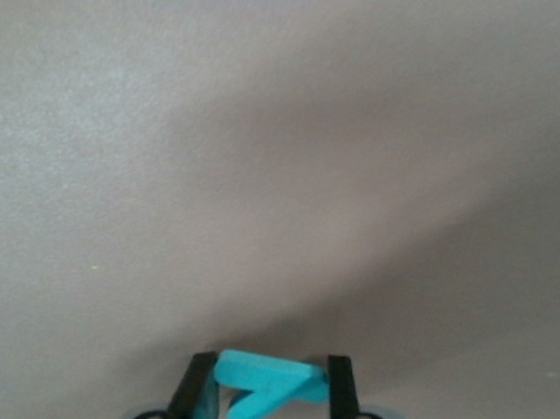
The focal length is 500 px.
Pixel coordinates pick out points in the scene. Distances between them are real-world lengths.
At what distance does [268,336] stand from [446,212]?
7.1 cm

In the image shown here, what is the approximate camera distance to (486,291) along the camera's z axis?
0.162 meters

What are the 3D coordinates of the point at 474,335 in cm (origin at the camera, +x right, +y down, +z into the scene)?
(6.6, 4.2, 16.6)

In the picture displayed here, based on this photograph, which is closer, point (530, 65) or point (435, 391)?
point (530, 65)

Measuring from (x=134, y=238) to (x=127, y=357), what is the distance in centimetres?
4.1

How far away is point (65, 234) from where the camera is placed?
0.161 metres

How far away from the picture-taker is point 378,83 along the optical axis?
0.150 meters

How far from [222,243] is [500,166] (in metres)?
0.091

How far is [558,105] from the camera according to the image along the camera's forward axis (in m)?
0.150

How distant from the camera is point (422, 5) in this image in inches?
5.72

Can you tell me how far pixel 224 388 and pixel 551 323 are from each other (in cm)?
11.2

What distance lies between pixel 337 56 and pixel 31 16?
0.294 feet

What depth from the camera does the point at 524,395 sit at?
17.0cm

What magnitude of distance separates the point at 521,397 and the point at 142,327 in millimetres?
132

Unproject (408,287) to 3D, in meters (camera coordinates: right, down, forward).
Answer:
(0.042, 0.025, 0.163)

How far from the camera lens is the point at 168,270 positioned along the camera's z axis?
0.534 feet

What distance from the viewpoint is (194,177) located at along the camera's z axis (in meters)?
0.157

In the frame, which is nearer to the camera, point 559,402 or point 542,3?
point 542,3

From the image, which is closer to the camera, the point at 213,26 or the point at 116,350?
the point at 213,26

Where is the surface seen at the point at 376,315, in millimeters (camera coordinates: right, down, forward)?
(32, 35, 165)

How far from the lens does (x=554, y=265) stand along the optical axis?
0.526 ft
